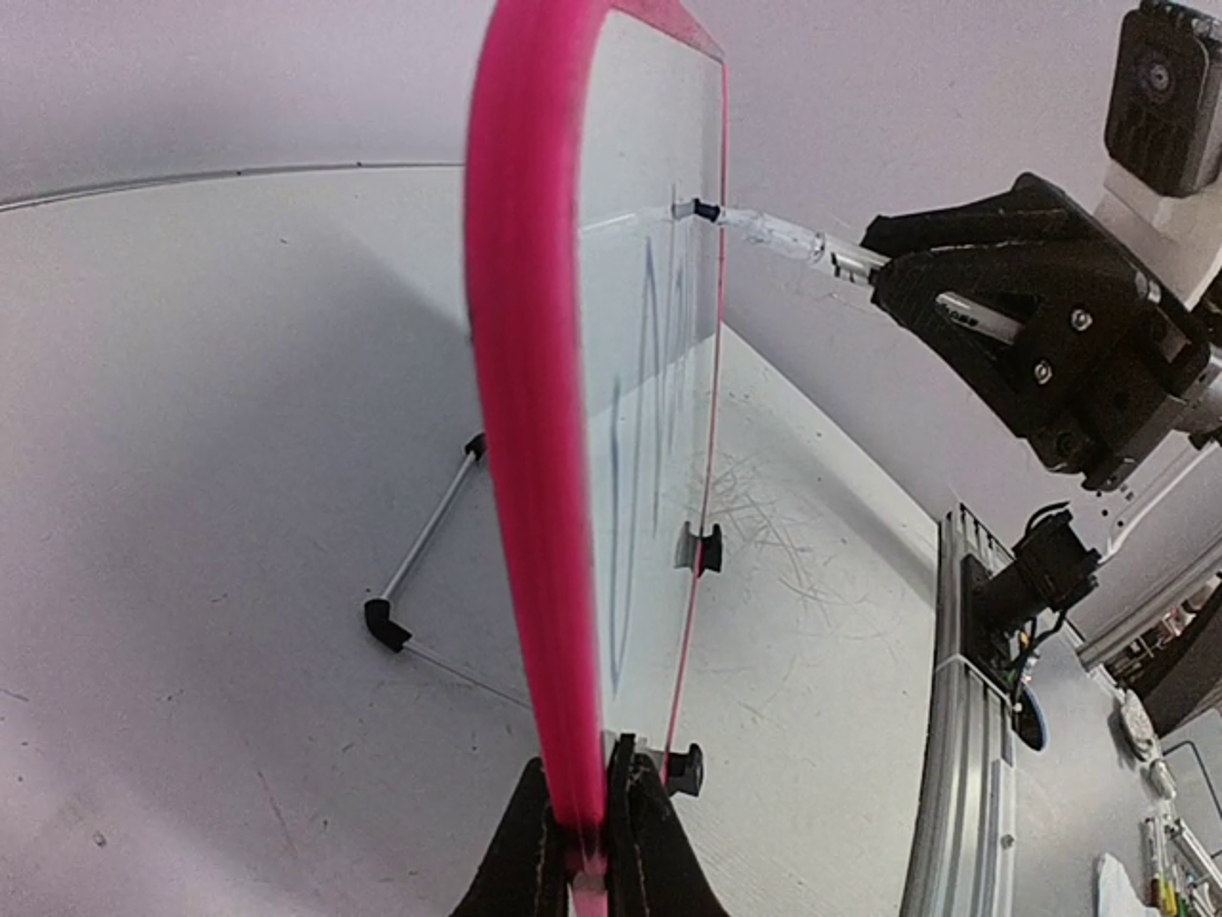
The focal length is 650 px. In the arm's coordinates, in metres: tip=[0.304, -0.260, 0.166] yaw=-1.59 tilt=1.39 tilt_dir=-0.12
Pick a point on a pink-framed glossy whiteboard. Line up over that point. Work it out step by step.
Pink-framed glossy whiteboard: pixel (566, 396)
Where the gripper would land: (368, 913)
Error right in the image ~ -0.038 m, after correcting for the viewing angle (in raw pixels, the point is right of the landing spot)
Error up in the image ~ -0.006 m, after correcting for the viewing angle (in raw pixels, the point is above the landing spot)
Image right, in the arm's axes = (cos(yaw), sin(yaw)) = (cos(-1.59), sin(-1.59)) = (-0.019, -1.000)
Image up, in the arm's axes = (-sin(yaw), cos(yaw)) = (1.000, -0.019)
Move = error right * image right + error up * image up = -0.038 * (-0.019, -1.000) + (-0.006) * (1.000, -0.019) = (-0.005, 0.038) m
Goal = tip + move = (0.304, -0.260) + (-0.005, 0.038) = (0.299, -0.222) m
Distance to move = sqrt((-0.005)**2 + 0.038**2) = 0.038 m
Lined up before moving (within 0.02 m)? 0.038 >= 0.02, so no
